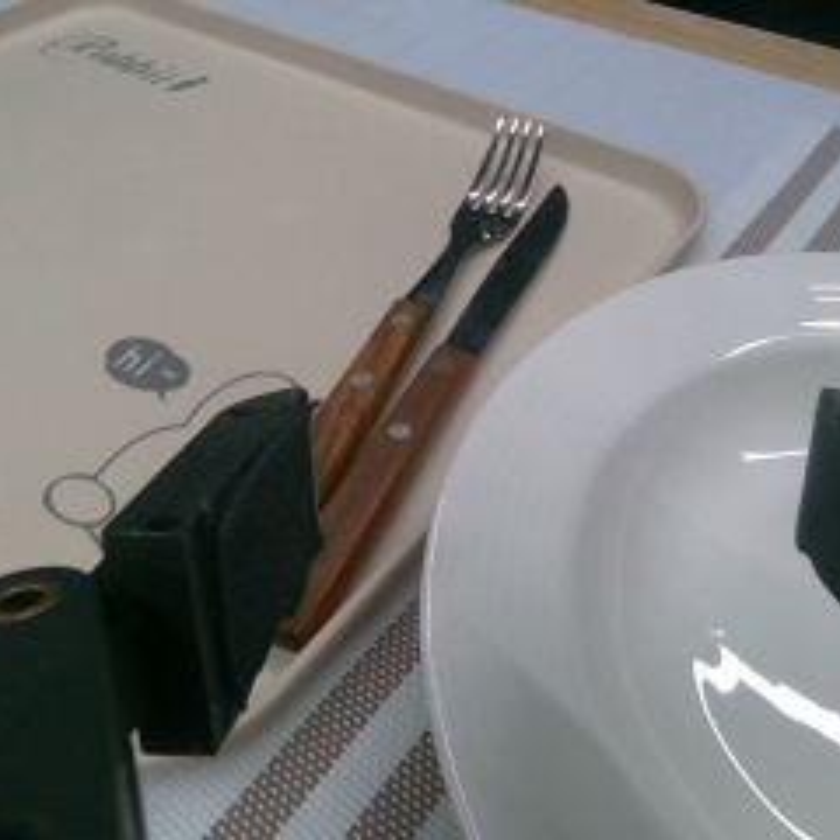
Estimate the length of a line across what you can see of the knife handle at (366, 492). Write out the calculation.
Physical size ≈ 1.4 cm
Edges: (344, 480), (392, 508)
Size in the image = sqrt((392 - 344)^2 + (508 - 480)^2) = 56 px
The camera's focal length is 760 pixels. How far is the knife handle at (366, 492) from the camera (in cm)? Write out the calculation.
Distance = focal length * physical size / size in the image = 760 * 1.4 / 56 = 19.0 cm
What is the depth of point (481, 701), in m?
0.13
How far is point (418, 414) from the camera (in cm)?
20.6
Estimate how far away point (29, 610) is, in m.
0.06
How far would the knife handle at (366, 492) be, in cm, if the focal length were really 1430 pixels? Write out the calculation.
Distance = focal length * physical size / size in the image = 1430 * 1.4 / 56 = 35.7 cm
